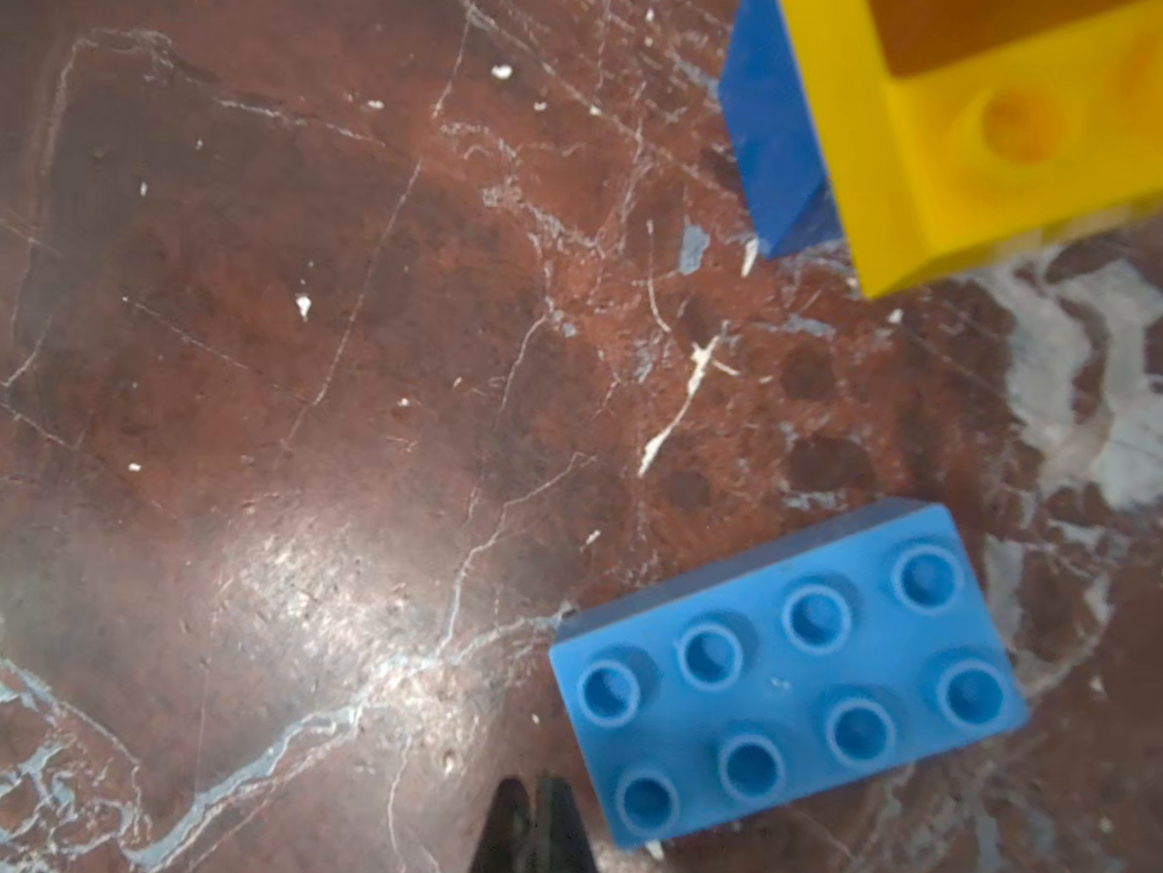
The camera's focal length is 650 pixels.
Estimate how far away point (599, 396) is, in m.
0.123
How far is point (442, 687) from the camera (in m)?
0.126
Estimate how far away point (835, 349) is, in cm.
11.7
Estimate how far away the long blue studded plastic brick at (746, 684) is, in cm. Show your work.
True span ≈ 6.3 cm
Opposite edges: (580, 743), (984, 602)
Span in the image = sqrt((984 - 580)^2 + (743 - 602)^2) = 428 px
Distance = focal length * true span / span in the image = 650 * 6.3 / 428 = 9.6 cm
